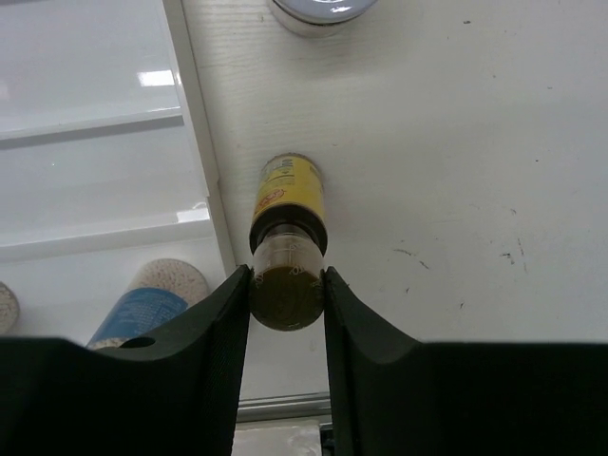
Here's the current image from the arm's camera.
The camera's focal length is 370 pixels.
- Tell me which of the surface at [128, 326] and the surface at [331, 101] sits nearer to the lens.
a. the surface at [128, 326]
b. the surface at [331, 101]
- a.
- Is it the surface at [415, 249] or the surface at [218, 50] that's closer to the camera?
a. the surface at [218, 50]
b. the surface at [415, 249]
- a.
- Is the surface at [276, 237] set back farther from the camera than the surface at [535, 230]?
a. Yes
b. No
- b.
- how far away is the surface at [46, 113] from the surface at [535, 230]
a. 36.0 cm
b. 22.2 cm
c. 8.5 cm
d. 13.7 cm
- a.
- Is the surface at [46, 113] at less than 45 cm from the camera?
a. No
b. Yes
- b.
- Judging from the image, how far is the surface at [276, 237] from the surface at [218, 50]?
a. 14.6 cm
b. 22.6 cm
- a.
